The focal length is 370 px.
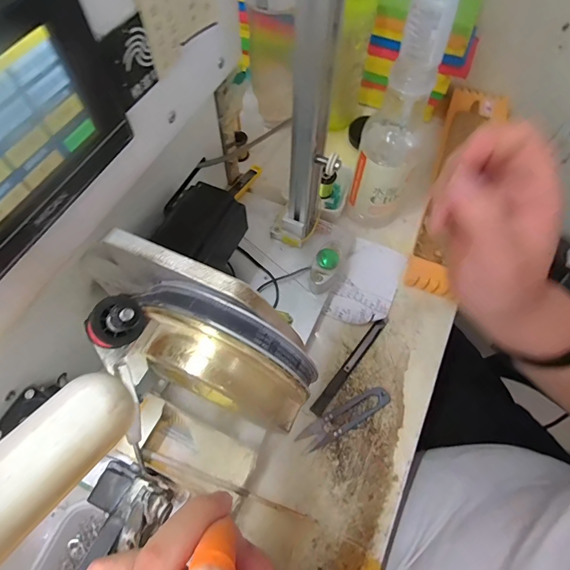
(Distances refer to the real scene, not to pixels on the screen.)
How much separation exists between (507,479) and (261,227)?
37.6cm

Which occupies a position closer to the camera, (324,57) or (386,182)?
(324,57)

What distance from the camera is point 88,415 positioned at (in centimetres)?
11.2

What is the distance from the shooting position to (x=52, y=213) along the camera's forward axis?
18.8 centimetres

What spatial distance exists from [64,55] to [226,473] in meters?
0.305

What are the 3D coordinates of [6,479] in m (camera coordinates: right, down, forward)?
(-0.074, 0.052, 0.099)

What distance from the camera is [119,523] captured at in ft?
0.689

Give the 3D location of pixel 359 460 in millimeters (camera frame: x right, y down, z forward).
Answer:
(69, 163, 346)

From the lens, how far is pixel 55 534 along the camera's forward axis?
11.88 inches

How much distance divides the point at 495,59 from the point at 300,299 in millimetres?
430

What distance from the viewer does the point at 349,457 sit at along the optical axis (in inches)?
13.67

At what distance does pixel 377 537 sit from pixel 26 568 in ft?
0.937

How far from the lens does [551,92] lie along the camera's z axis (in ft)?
1.643

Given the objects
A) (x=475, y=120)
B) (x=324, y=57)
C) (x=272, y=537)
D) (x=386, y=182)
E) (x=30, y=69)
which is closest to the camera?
(x=30, y=69)

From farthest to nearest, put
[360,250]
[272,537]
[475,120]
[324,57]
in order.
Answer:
[475,120] → [360,250] → [272,537] → [324,57]

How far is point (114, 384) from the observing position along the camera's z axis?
0.399 feet

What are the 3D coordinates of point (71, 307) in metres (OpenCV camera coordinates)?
(-0.167, 0.018, 0.291)

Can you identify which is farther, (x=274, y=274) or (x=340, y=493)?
(x=274, y=274)

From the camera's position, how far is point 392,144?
366mm

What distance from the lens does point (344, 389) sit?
37.6 cm

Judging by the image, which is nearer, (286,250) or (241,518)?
(241,518)

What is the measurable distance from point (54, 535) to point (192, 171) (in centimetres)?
33.8

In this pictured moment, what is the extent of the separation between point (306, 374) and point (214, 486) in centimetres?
15.9
